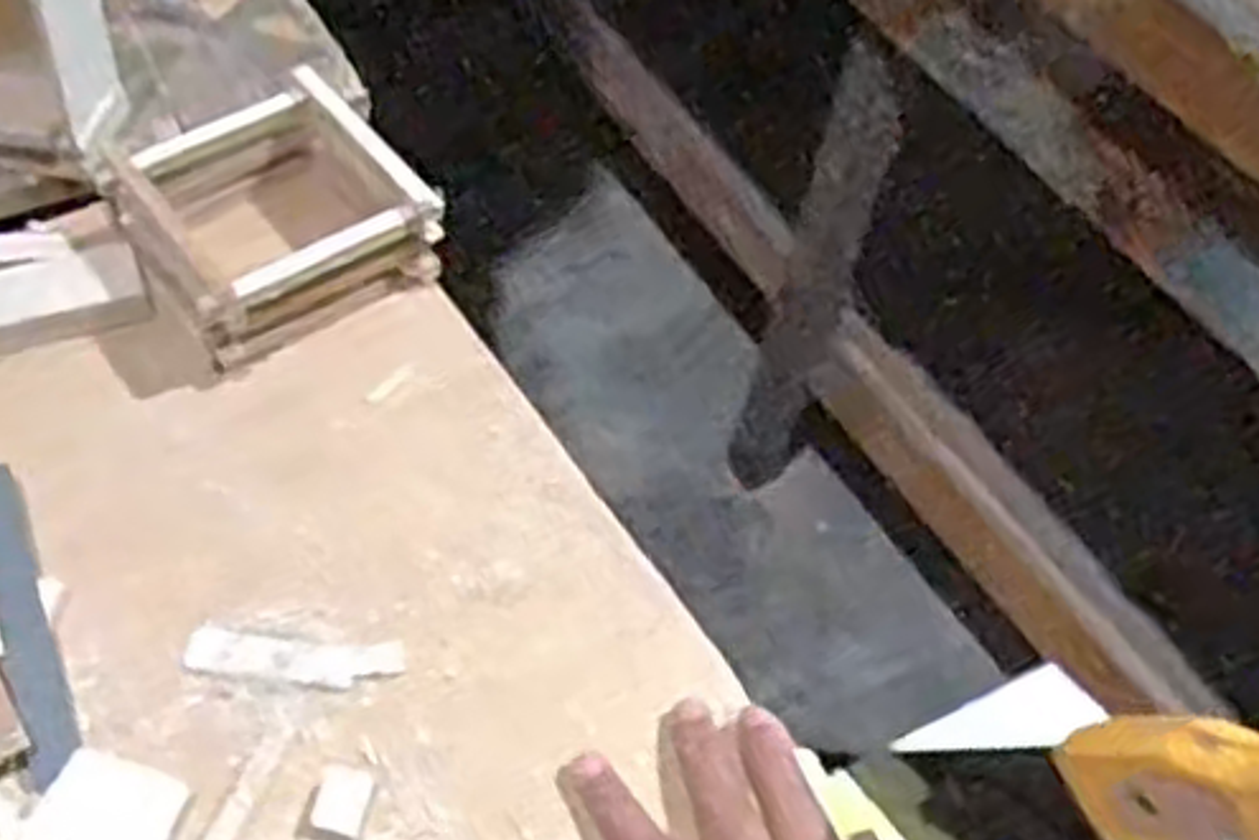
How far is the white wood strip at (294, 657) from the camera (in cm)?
55.8
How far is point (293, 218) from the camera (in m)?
0.65
